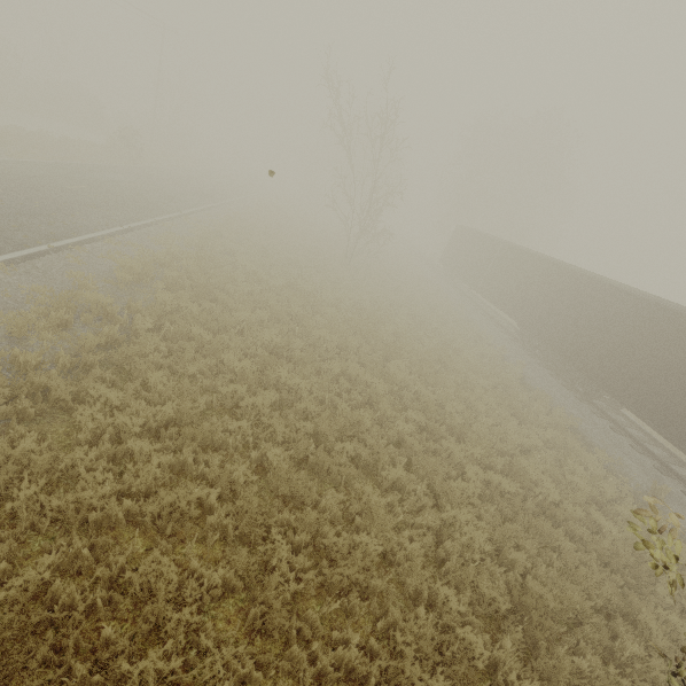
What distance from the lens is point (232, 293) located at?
1311cm

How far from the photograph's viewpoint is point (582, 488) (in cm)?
973

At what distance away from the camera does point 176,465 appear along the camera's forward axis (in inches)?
239

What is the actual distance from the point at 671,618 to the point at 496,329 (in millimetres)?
17462

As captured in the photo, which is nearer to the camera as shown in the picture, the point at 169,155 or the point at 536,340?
the point at 536,340

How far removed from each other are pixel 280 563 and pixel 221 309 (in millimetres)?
8168

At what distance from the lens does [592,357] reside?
50.9 ft

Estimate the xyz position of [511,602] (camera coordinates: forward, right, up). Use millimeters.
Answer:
(6197, 2769, -4283)

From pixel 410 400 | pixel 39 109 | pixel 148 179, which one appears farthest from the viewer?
pixel 39 109

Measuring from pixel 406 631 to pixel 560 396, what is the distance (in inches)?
562

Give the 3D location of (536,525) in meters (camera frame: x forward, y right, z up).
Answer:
(8.20, 4.23, -4.00)

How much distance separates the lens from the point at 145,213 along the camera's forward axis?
17.2 meters

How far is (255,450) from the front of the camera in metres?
7.23

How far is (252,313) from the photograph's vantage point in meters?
11.9

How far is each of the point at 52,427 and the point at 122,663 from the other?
3972 mm

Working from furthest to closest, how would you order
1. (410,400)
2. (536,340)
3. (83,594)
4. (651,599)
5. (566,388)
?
1. (536,340)
2. (566,388)
3. (410,400)
4. (651,599)
5. (83,594)

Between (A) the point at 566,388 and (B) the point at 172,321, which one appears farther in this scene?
(A) the point at 566,388

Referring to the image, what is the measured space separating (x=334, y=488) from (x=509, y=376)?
11429 mm

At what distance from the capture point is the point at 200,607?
180 inches

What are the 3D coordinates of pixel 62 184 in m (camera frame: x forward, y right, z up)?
(16.11, -12.60, 7.14)

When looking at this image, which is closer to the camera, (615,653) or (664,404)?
(615,653)

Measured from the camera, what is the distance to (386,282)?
24.3 meters
